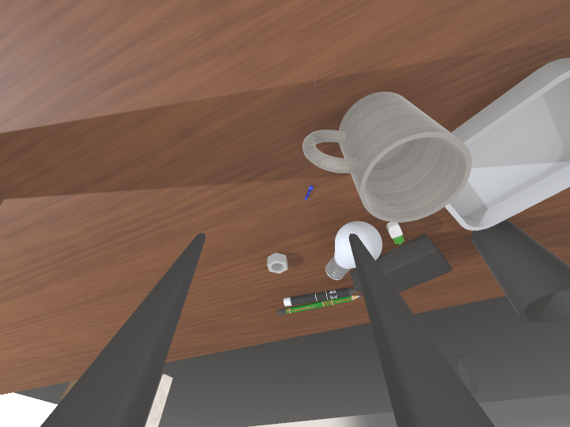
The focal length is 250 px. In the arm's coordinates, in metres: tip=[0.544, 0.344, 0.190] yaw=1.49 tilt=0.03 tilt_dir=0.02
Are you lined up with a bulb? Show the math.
Bulb: at (344, 250)
Where the gripper would land: (279, 157)
Offset right in the image ≈ 0.070 m
Offset up in the image ≈ -0.090 m
Image right, in the arm's axes = (cos(yaw), sin(yaw)) = (cos(1.49), sin(1.49)) = (0.081, 0.997)
Image up, in the arm's axes = (-sin(yaw), cos(yaw)) = (-0.997, 0.081)
Move = offset right · image right + offset up · image up = 0.070 · (0.081, 0.997) + (-0.090) · (-0.997, 0.081) = (0.095, 0.062) m
Goal = tip + move = (0.544, 0.344) + (0.095, 0.062) = (0.639, 0.406) m
Length of the move = √(0.095² + 0.062²) = 0.113 m
Lined up (within 0.02 m)? 0.113 ≥ 0.02, so no
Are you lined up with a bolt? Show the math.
Bolt: at (309, 191)
Where the gripper would land: (279, 157)
Offset right in the image ≈ 0.031 m
Offset up in the image ≈ -0.039 m
Image right, in the arm's axes = (cos(yaw), sin(yaw)) = (cos(1.49), sin(1.49)) = (0.081, 0.997)
Image up, in the arm's axes = (-sin(yaw), cos(yaw)) = (-0.997, 0.081)
Move = offset right · image right + offset up · image up = 0.031 · (0.081, 0.997) + (-0.039) · (-0.997, 0.081) = (0.041, 0.028) m
Goal = tip + move = (0.544, 0.344) + (0.041, 0.028) = (0.585, 0.372) m
Length of the move = √(0.041² + 0.028²) = 0.050 m
Lined up (within 0.02 m)? 0.050 ≥ 0.02, so no
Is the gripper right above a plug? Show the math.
Plug: at (395, 232)
Where the gripper would land: (279, 157)
Offset right in the image ≈ 0.138 m
Offset up in the image ≈ -0.093 m
Image right, in the arm's axes = (cos(yaw), sin(yaw)) = (cos(1.49), sin(1.49)) = (0.081, 0.997)
Image up, in the arm's axes = (-sin(yaw), cos(yaw)) = (-0.997, 0.081)
Move = offset right · image right + offset up · image up = 0.138 · (0.081, 0.997) + (-0.093) · (-0.997, 0.081) = (0.104, 0.130) m
Goal = tip + move = (0.544, 0.344) + (0.104, 0.130) = (0.648, 0.474) m
Length of the move = √(0.104² + 0.130²) = 0.166 m
Lined up (within 0.02 m)? 0.166 ≥ 0.02, so no
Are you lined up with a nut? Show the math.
Nut: at (277, 259)
Where the gripper would land: (279, 157)
Offset right in the image ≈ -0.005 m
Offset up in the image ≈ -0.142 m
Image right, in the arm's axes = (cos(yaw), sin(yaw)) = (cos(1.49), sin(1.49)) = (0.081, 0.997)
Image up, in the arm's axes = (-sin(yaw), cos(yaw)) = (-0.997, 0.081)
Move = offset right · image right + offset up · image up = -0.005 · (0.081, 0.997) + (-0.142) · (-0.997, 0.081) = (0.141, -0.016) m
Goal = tip + move = (0.544, 0.344) + (0.141, -0.016) = (0.685, 0.328) m
Length of the move = √(0.141² + (-0.016)²) = 0.142 m
Lined up (within 0.02 m)? 0.142 ≥ 0.02, so no
